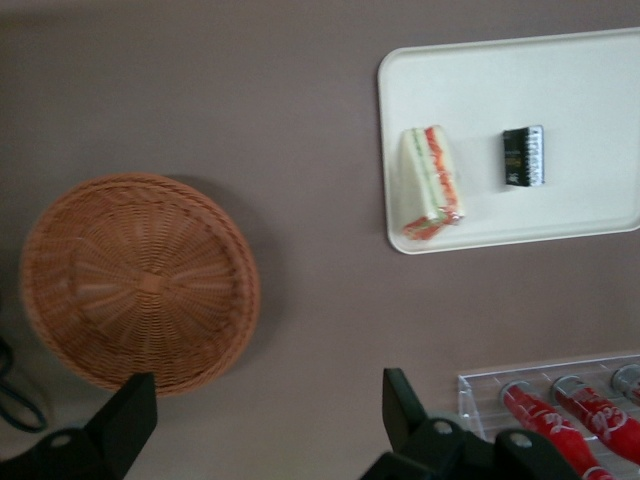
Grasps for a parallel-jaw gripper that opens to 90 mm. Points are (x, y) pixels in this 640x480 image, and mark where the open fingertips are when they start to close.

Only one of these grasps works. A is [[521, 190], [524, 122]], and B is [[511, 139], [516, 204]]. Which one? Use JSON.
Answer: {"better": "A", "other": "finger_hits_object"}

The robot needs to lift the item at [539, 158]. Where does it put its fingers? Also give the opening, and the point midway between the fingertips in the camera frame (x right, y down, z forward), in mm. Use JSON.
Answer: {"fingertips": [[521, 123], [522, 189]], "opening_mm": 84, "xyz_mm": [261, -116, 504]}

